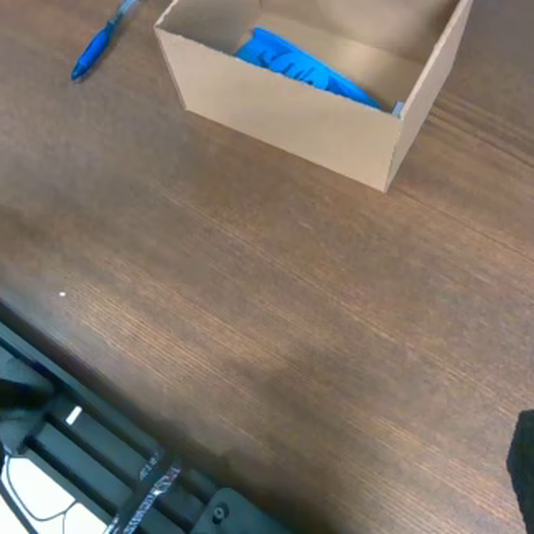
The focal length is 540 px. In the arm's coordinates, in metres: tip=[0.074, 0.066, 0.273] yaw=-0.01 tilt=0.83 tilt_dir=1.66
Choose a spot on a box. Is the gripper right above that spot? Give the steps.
Box: at (373, 15)
Spot straight below the gripper: (304, 453)
Gap right in the image ≈ 0.071 m
Gap up in the image ≈ 0.345 m
Image right, in the arm's axes = (cos(yaw), sin(yaw)) = (cos(-0.01), sin(-0.01)) = (1.000, -0.010)
Image up, in the arm's axes = (-sin(yaw), cos(yaw)) = (0.010, 1.000)
Move = gap right × image right + gap up × image up = 0.071 × (1.000, -0.010) + 0.345 × (0.010, 1.000) = (0.074, 0.344) m
New position = tip + move = (0.074, 0.066) + (0.074, 0.344) = (0.148, 0.410) m
Length of the move = √(0.074² + 0.344²) = 0.352 m
Lined up (within 0.02 m)? 0.352 ≥ 0.02, so no
